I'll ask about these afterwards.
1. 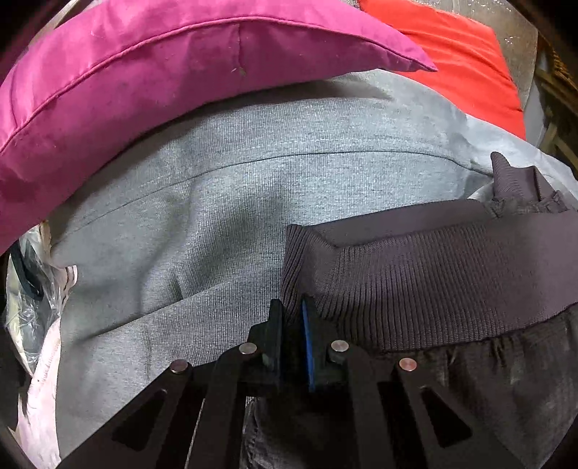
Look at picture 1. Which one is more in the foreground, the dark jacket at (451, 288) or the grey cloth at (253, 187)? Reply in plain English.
Of the dark jacket at (451, 288) and the grey cloth at (253, 187), the shallower in depth is the dark jacket.
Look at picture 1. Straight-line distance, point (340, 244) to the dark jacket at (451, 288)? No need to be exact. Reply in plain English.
A straight line from point (340, 244) to the dark jacket at (451, 288) would be 68 mm long.
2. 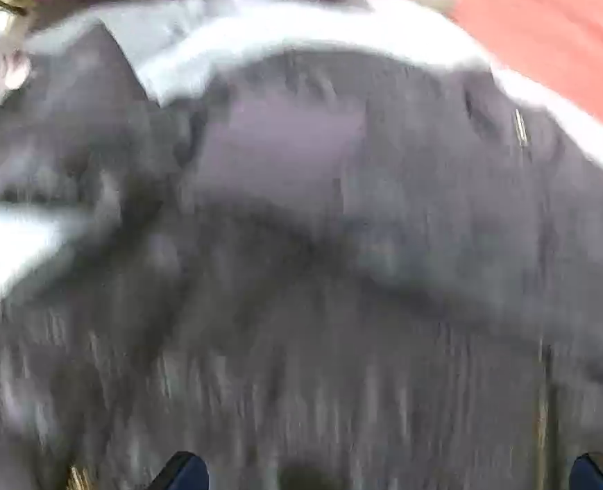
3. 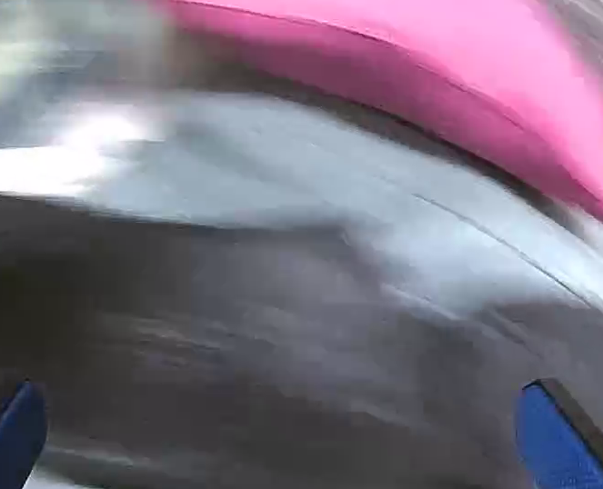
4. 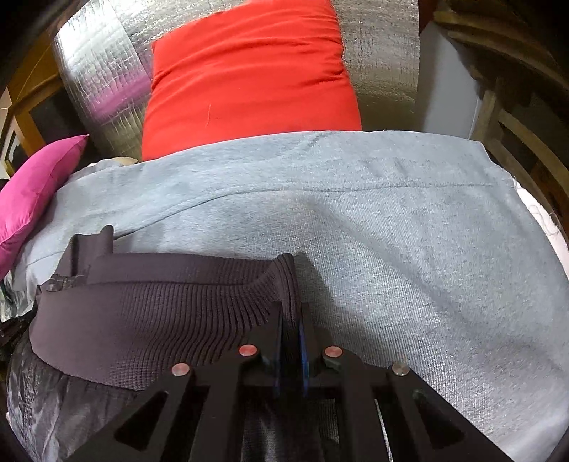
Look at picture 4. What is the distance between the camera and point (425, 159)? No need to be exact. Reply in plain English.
The depth at point (425, 159) is 186 mm.
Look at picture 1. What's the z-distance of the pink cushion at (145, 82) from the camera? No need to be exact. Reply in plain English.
From the look of it, the pink cushion at (145, 82) is 63 mm from the camera.
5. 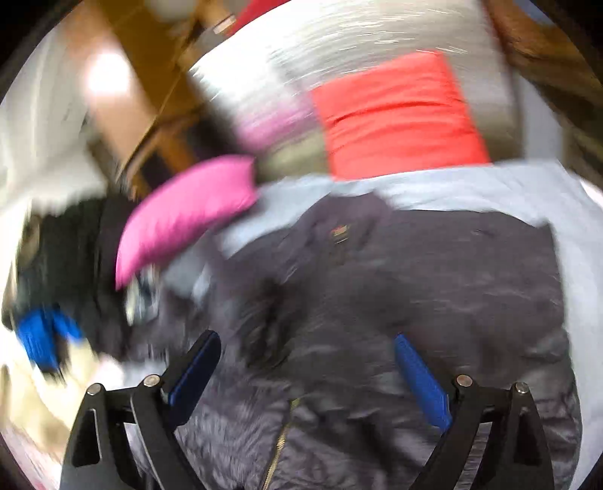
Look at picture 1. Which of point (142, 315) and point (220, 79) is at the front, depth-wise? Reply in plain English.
Between point (220, 79) and point (142, 315), the nearer to the camera turns out to be point (220, 79).
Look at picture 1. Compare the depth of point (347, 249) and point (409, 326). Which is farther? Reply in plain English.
Ranking point (347, 249) and point (409, 326) by depth, the farther comes out as point (347, 249).
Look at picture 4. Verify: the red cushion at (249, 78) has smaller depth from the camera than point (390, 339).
no
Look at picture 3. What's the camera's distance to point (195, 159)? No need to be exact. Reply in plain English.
The range from the camera to point (195, 159) is 406 mm.
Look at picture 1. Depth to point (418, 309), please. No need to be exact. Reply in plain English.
The z-distance from the camera to point (418, 309) is 84 mm.
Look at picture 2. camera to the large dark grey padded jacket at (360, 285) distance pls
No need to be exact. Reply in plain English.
The distance between the lens and the large dark grey padded jacket at (360, 285) is 199 mm.
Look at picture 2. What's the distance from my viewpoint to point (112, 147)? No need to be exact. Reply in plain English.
Relative to the camera, point (112, 147) sits at a depth of 227 mm.
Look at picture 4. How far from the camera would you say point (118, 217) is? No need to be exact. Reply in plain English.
Measured from the camera, point (118, 217) is 224 mm away.
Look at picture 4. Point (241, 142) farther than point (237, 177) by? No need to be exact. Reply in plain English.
Along the depth axis, point (241, 142) lies beyond point (237, 177) by 35 mm.
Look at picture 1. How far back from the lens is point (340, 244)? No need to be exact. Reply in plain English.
From where the picture was taken, point (340, 244) is about 128 mm away.
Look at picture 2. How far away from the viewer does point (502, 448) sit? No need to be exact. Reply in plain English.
Measured from the camera, point (502, 448) is 146 mm away.
